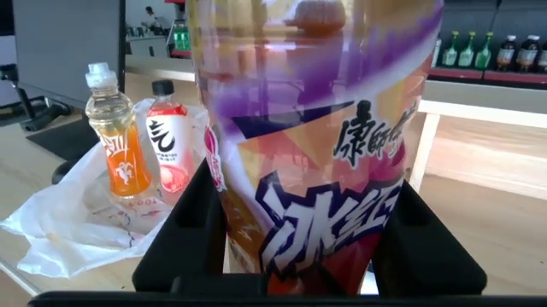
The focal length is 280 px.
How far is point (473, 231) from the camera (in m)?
0.403
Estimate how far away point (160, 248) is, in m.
0.073
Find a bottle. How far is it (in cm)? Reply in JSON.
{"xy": [167, 119], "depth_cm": 39.6}
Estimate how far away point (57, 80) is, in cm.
69.0
